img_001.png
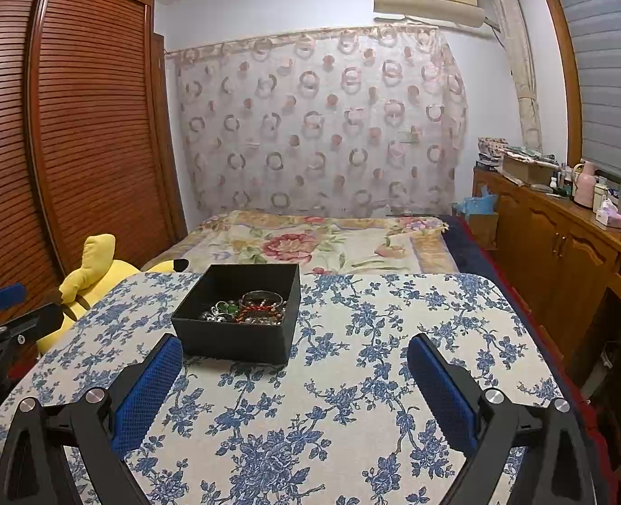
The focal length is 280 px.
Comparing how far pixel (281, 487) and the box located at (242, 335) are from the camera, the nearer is pixel (281, 487).
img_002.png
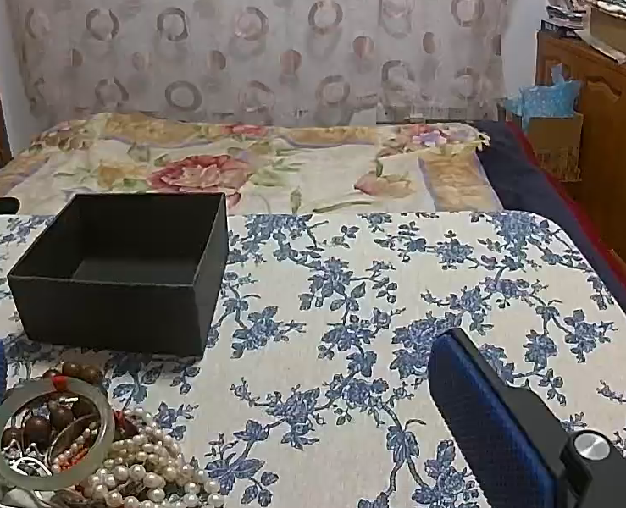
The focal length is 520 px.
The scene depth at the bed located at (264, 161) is 1334 millimeters.
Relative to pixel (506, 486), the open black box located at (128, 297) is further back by 219 millimeters.
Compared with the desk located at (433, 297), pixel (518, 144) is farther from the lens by 1021 millimeters.
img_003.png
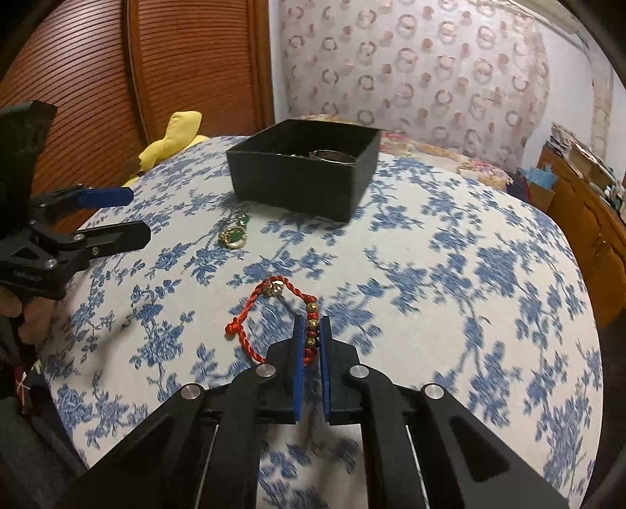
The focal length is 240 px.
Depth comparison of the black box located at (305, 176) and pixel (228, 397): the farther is the black box located at (305, 176).
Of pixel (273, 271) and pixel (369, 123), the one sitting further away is pixel (369, 123).
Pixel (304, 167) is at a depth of 187 millimeters.
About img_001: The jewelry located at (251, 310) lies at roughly 326 millimeters from the camera.
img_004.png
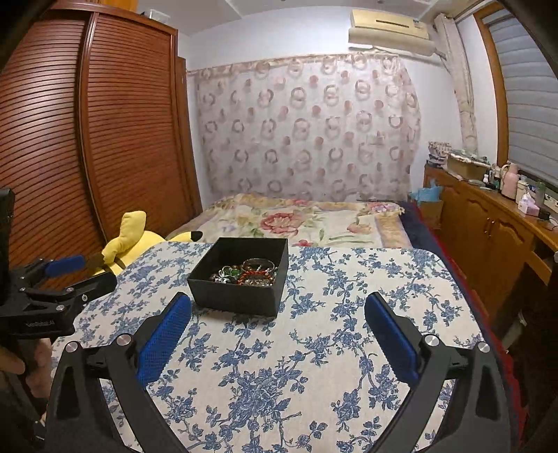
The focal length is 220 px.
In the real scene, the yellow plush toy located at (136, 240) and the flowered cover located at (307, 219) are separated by 927 millimeters, point to point.
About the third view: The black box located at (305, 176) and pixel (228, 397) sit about 173 millimeters from each other.
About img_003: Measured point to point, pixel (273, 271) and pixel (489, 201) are 286 millimeters apart.
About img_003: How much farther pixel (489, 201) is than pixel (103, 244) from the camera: 149 millimeters.
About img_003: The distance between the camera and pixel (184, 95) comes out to 712 millimeters.
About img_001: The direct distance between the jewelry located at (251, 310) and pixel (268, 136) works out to 1978 millimeters.
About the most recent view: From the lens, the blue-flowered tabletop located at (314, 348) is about 231 millimeters away.
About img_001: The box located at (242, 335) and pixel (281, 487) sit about 155 millimeters from each other.
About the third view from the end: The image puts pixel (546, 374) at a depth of 307 millimeters.
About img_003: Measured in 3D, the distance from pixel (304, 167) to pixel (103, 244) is 157 millimeters.
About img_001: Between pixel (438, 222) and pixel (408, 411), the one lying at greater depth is pixel (438, 222).
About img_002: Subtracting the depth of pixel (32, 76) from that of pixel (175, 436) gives -1799 millimeters.
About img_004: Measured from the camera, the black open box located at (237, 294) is 274 millimeters away.
